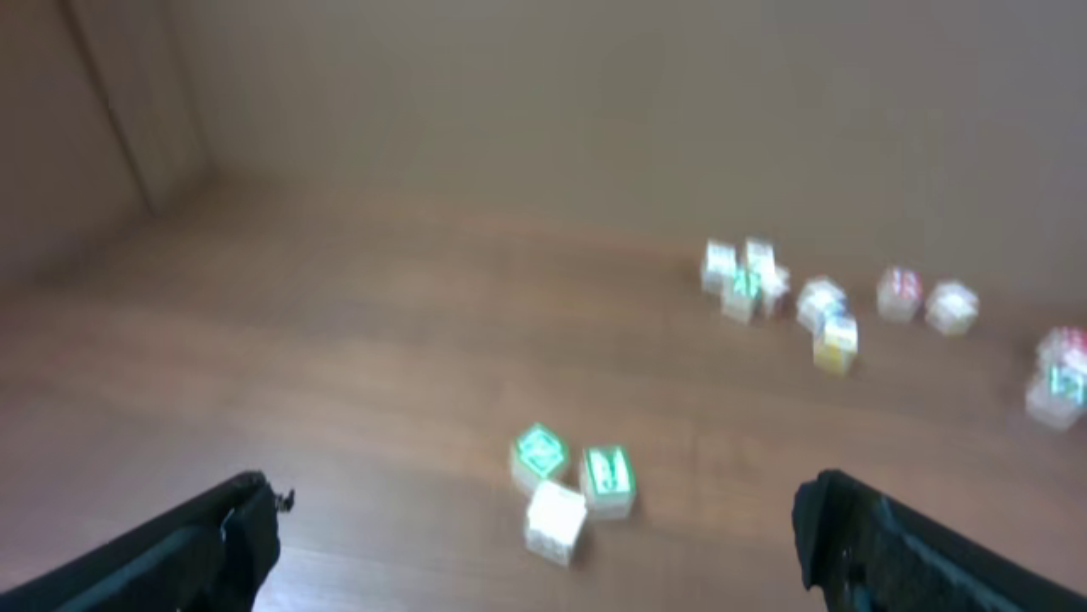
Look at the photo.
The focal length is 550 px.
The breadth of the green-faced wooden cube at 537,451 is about 4.3 cm.
